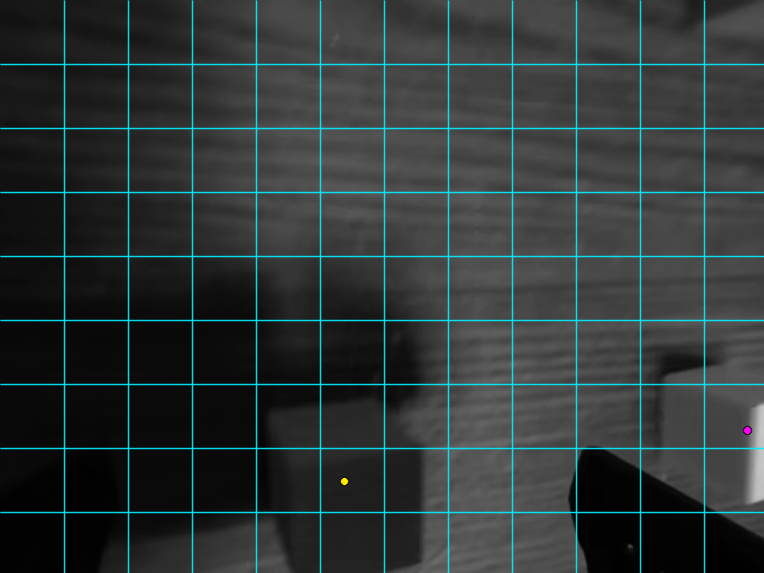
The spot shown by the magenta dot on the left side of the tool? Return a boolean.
false
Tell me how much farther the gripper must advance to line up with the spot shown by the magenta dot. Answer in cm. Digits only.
3.2
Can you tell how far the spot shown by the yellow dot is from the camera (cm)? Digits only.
9.2
